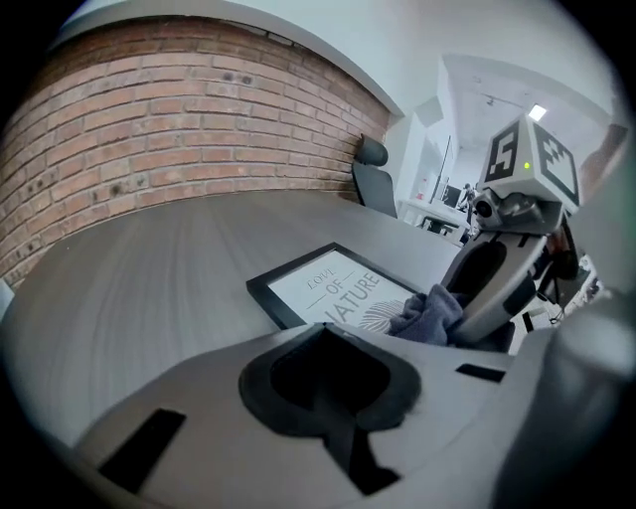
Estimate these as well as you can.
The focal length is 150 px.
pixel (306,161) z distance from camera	68.1 centimeters.
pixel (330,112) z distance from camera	61.4 centimeters.
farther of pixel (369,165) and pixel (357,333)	Pixel (369,165).
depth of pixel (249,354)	6.5 centimeters.
